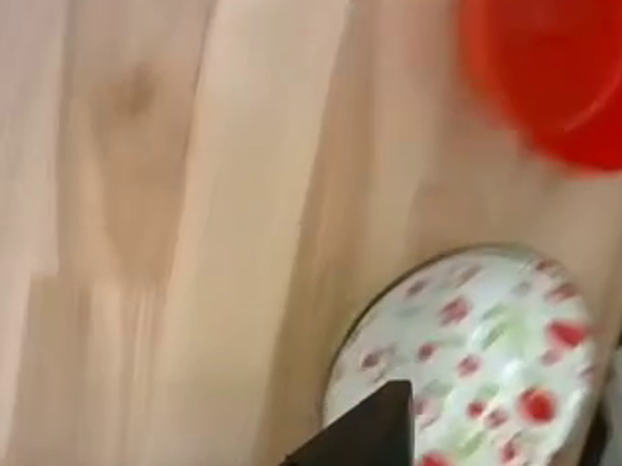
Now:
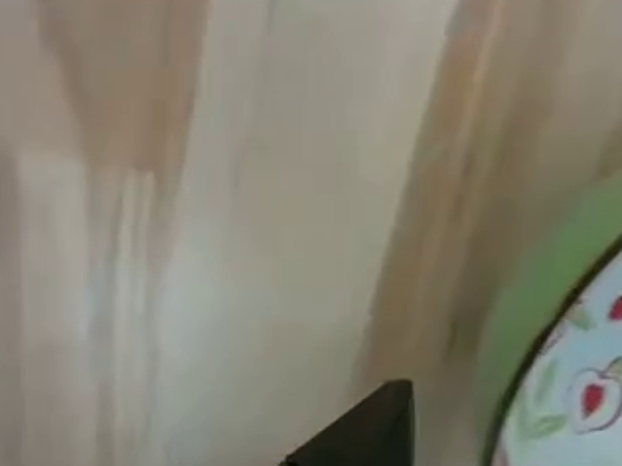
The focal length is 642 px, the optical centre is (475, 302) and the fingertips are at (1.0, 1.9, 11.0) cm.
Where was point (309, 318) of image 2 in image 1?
[236, 372]
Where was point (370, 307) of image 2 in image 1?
[271, 361]
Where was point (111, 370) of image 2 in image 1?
[127, 407]
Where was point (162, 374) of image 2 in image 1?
[153, 409]
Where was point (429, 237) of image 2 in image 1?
[303, 320]
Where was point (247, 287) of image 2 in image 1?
[202, 354]
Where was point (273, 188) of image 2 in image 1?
[215, 298]
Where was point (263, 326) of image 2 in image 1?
[211, 378]
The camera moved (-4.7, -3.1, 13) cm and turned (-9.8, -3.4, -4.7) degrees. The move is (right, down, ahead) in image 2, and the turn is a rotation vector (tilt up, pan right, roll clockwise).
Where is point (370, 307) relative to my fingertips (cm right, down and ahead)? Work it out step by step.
In image 1: (271, 361)
Lens distortion: small
Without the rotation = (271, 361) rotated by (9.8, 3.4, 4.7) degrees = (312, 236)
Parallax in y = 236 - 307 = -71 px
Pixels from centre = 236 - 302 = -66 px
Depth = (focal length * move down - pixels from centre * move ahead) / parallax = (642 * (-3.1) - (-66) * 13) / (-71) = (-1990.2 - (-858)) / (-71) = -1132.2 / (-71) = 15.9 cm
Right of the camera = (x - centre x) * depth / focal length = (370 - 475) * 15.9 / 642 = -2.6 cm
Down from the camera = (y - centre y) * depth / focal length = (307 - 302) * 15.9 / 642 = 0.1 cm
Offset = (right, down, depth) - fingertips = (-2.6, 0.1, 15.9) - (1.0, 1.9, 11.0) = (-3.6, -1.8, 4.9) cm
Is that point where the fingertips would close? no
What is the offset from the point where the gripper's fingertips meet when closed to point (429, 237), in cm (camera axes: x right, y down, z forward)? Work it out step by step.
In image 1: (303, 320)
Lens distortion: small
Without the rotation = (303, 320) rotated by (9.8, 3.4, 4.7) degrees = (345, 198)
Parallax in x = 345 - 429 = -84 px
Pixels from centre = 345 - 475 = -130 px
Depth = (focal length * move right - pixels from centre * move ahead) / parallax = (642 * (-4.7) - (-130) * 13) / (-84) = (-3017.4 - (-1690)) / (-84) = -1327.4 / (-84) = 15.8 cm
Right of the camera = (x - centre x) * depth / focal length = (429 - 475) * 15.8 / 642 = -1.1 cm
Down from the camera = (y - centre y) * depth / focal length = (237 - 302) * 15.8 / 642 = -1.6 cm
Offset = (right, down, depth) - fingertips = (-1.1, -1.6, 15.8) - (1.0, 1.9, 11.0) = (-2.1, -3.5, 4.8) cm
Is that point where the fingertips would close? no
